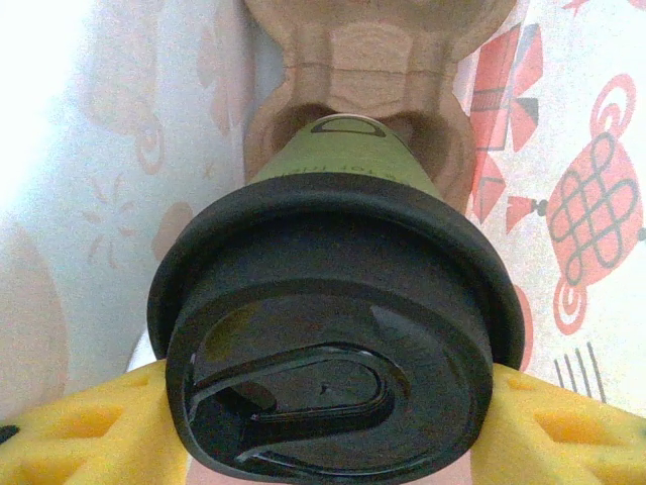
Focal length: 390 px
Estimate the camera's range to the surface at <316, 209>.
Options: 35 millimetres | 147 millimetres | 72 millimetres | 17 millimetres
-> 72 millimetres
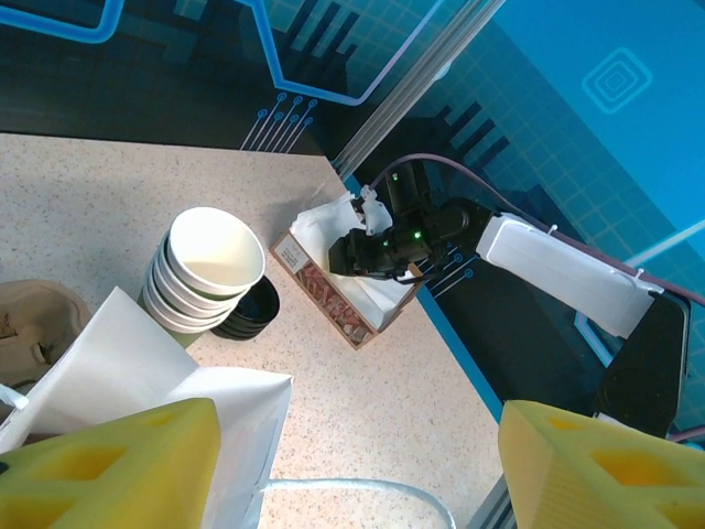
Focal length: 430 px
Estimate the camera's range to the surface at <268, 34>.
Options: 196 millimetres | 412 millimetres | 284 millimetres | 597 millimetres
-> 597 millimetres
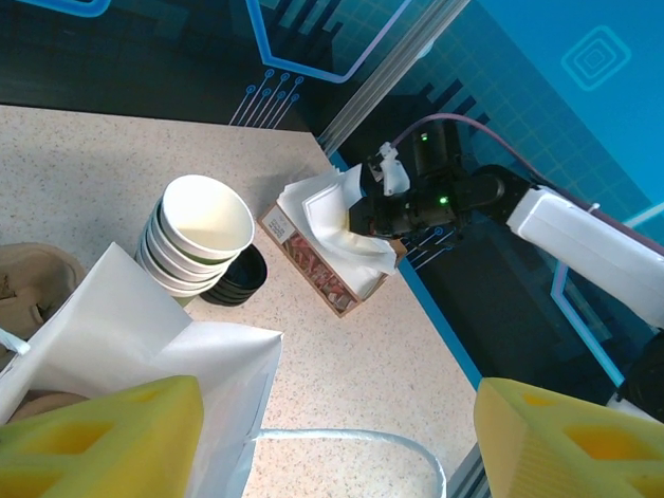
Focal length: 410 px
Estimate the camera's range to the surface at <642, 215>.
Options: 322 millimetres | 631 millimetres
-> 631 millimetres
